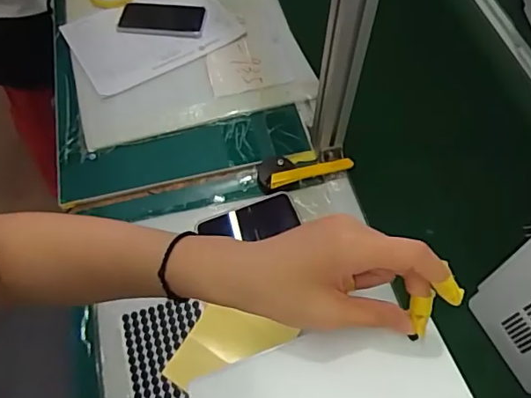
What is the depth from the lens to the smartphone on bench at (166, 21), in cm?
100.1
